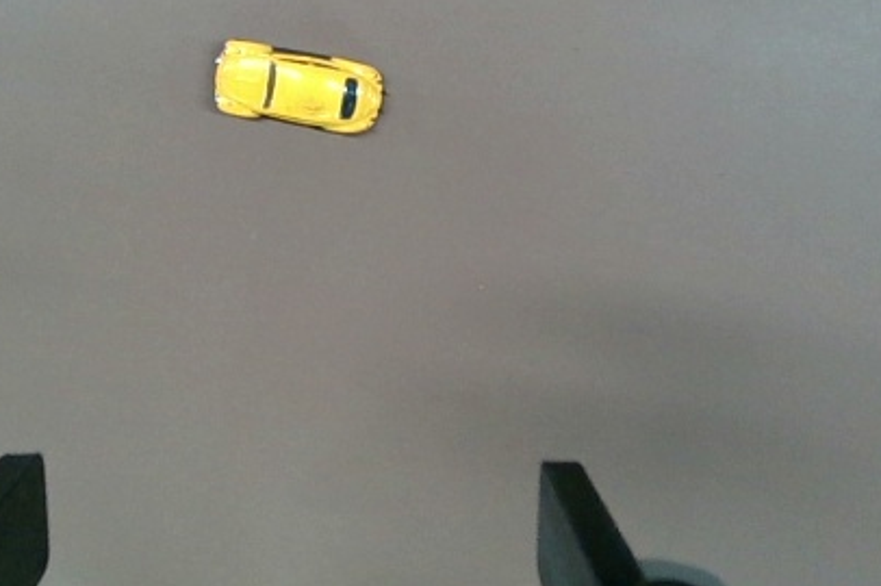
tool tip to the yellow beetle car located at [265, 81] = 380 millimeters.
